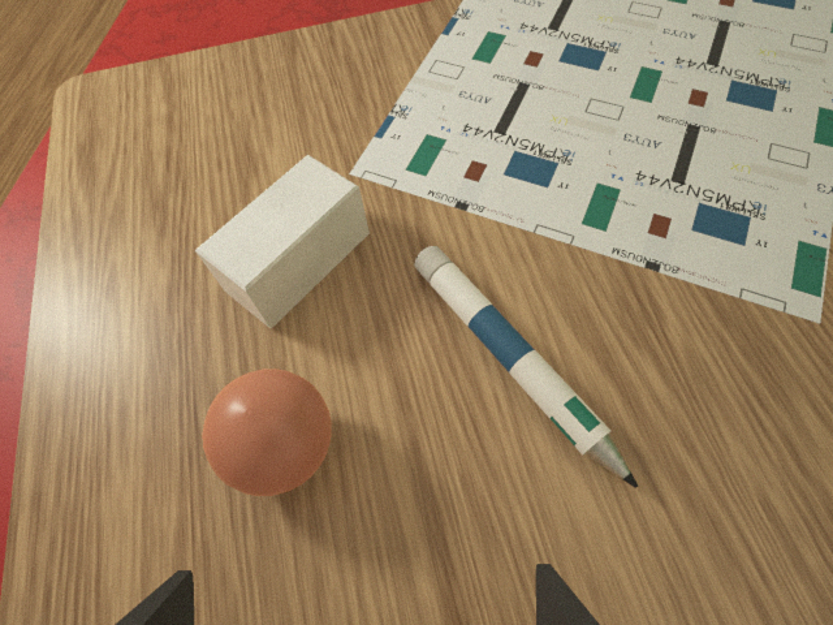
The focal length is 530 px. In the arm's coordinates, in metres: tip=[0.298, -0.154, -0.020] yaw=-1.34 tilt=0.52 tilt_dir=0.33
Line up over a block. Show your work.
Block: pixel (286, 240)
Where the gripper would land: (396, 600)
Error right in the picture: about -0.039 m
Error up in the picture: about 0.120 m
Picture right, in the arm's axes = (cos(yaw), sin(yaw)) = (cos(-1.34), sin(-1.34)) = (0.229, -0.973)
Picture up, in the arm's axes = (-sin(yaw), cos(yaw)) = (0.973, 0.229)
Move = error right * picture right + error up * picture up = -0.039 * (0.229, -0.973) + 0.120 * (0.973, 0.229) = (0.108, 0.065) m
Target = tip + move = (0.298, -0.154) + (0.108, 0.065) = (0.406, -0.089) m
Length of the move = sqrt(0.108^2 + 0.065^2) = 0.126 m
Lined up before the move (within 0.02 m)? 0.126 >= 0.02, so no
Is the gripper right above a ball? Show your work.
Ball: pixel (267, 432)
Where the gripper would land: (396, 600)
Error right in the picture: about -0.035 m
Error up in the picture: about 0.044 m
Picture right, in the arm's axes = (cos(yaw), sin(yaw)) = (cos(-1.34), sin(-1.34)) = (0.229, -0.973)
Picture up, in the arm's axes = (-sin(yaw), cos(yaw)) = (0.973, 0.229)
Move = error right * picture right + error up * picture up = -0.035 * (0.229, -0.973) + 0.044 * (0.973, 0.229) = (0.035, 0.044) m
Target = tip + move = (0.298, -0.154) + (0.035, 0.044) = (0.333, -0.110) m
Length of the move = sqrt(0.035^2 + 0.044^2) = 0.056 m
Lined up (within 0.02 m)? 0.056 >= 0.02, so no
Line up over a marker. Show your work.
Marker: pixel (523, 362)
Where the gripper would land: (396, 600)
Error right in the picture: about 0.047 m
Error up in the picture: about 0.075 m
Picture right, in the arm's axes = (cos(yaw), sin(yaw)) = (cos(-1.34), sin(-1.34)) = (0.229, -0.973)
Picture up, in the arm's axes = (-sin(yaw), cos(yaw)) = (0.973, 0.229)
Move = error right * picture right + error up * picture up = 0.047 * (0.229, -0.973) + 0.075 * (0.973, 0.229) = (0.084, -0.029) m
Target = tip + move = (0.298, -0.154) + (0.084, -0.029) = (0.382, -0.183) m
Length of the move = sqrt(0.084^2 + (-0.029)^2) = 0.089 m
Lined up before the move (within 0.02 m)? 0.089 >= 0.02, so no
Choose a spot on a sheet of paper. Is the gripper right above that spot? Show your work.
Sheet of paper: pixel (634, 134)
Where the gripper would land: (396, 600)
Error right in the picture: about 0.117 m
Error up in the picture: about 0.199 m
Picture right, in the arm's axes = (cos(yaw), sin(yaw)) = (cos(-1.34), sin(-1.34)) = (0.229, -0.973)
Picture up, in the arm's axes = (-sin(yaw), cos(yaw)) = (0.973, 0.229)
Move = error right * picture right + error up * picture up = 0.117 * (0.229, -0.973) + 0.199 * (0.973, 0.229) = (0.220, -0.068) m
Target = tip + move = (0.298, -0.154) + (0.220, -0.068) = (0.518, -0.222) m
Length of the move = sqrt(0.220^2 + (-0.068)^2) = 0.230 m
Lined up (within 0.02 m)? 0.230 >= 0.02, so no
